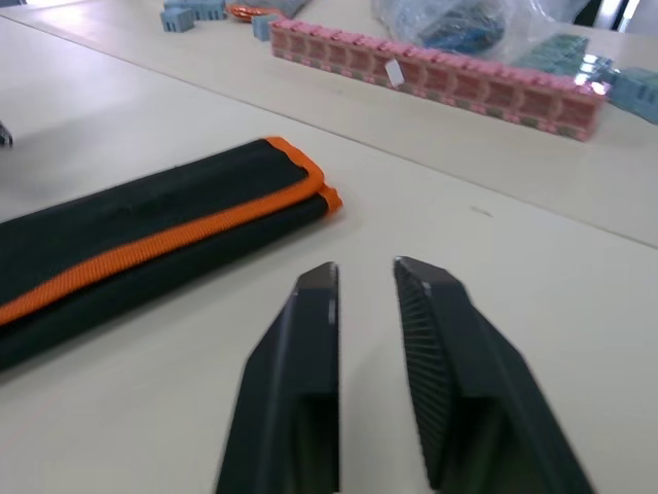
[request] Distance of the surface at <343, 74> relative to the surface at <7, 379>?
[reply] 33.9 cm
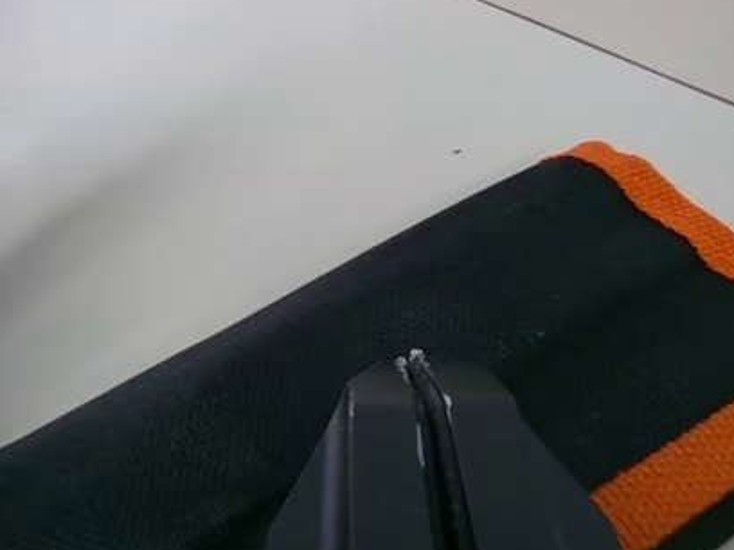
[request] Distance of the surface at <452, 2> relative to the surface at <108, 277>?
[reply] 12.7 cm
